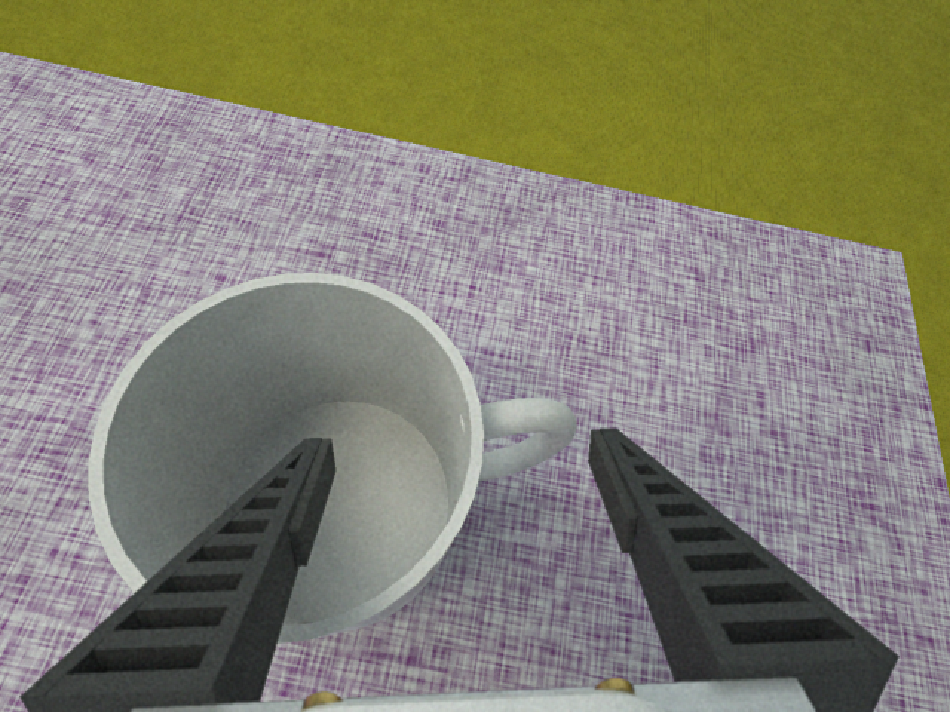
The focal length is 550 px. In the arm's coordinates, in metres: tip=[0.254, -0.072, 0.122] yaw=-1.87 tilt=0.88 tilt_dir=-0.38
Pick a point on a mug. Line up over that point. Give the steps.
Mug: at (284, 392)
Going straight down, the gripper lands at: (441, 515)
Gap right in the picture ≈ -0.060 m
Gap up in the picture ≈ 0.042 m
Picture right, in the arm's axes = (cos(yaw), sin(yaw)) = (cos(-1.87), sin(-1.87)) = (-0.295, -0.956)
Picture up, in the arm's axes = (-sin(yaw), cos(yaw)) = (0.956, -0.295)
Move = gap right * picture right + gap up * picture up = -0.060 * (-0.295, -0.956) + 0.042 * (0.956, -0.295) = (0.058, 0.045) m
Goal = tip + move = (0.254, -0.072) + (0.058, 0.045) = (0.312, -0.027) m
Length of the move = sqrt(0.058^2 + 0.045^2) = 0.073 m
Lined up before moving (within 0.02 m)? 0.073 >= 0.02, so no
